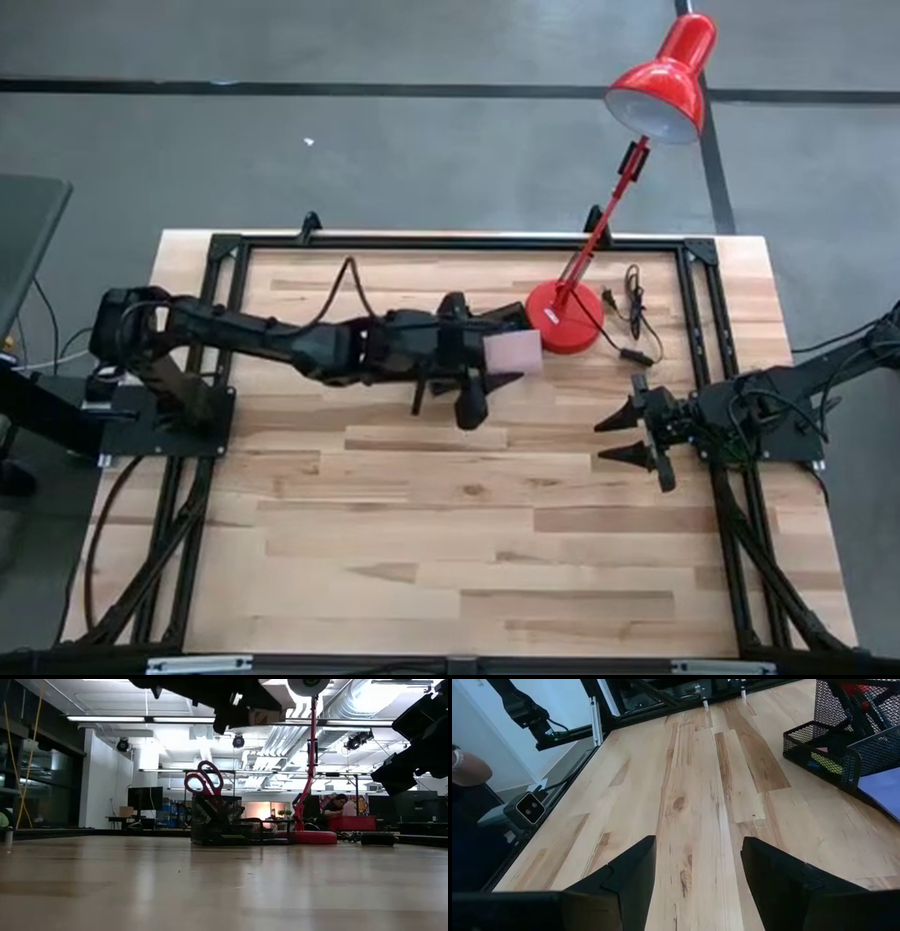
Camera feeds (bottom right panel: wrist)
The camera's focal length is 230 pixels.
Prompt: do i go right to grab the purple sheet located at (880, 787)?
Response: Yep.

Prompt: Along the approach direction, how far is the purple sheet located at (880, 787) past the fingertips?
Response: About 13.8 centimeters.

